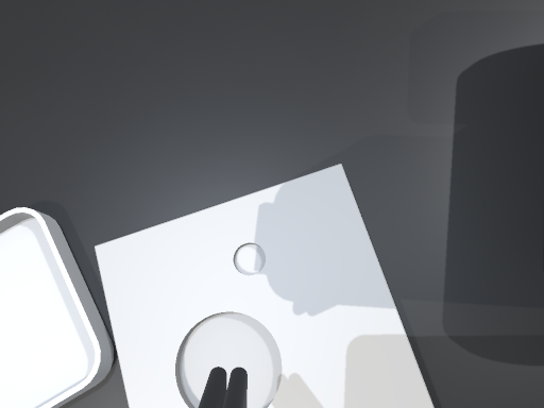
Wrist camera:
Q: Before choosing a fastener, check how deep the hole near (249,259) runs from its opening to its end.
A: about 3 millimeters
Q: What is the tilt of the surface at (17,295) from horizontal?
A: about 0°
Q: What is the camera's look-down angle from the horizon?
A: about 75°
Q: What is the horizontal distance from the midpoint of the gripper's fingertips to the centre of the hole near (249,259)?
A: about 42 millimeters
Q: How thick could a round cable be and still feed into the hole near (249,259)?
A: about 13 millimeters
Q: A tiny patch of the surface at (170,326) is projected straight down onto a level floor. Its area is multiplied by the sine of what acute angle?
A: about 90°
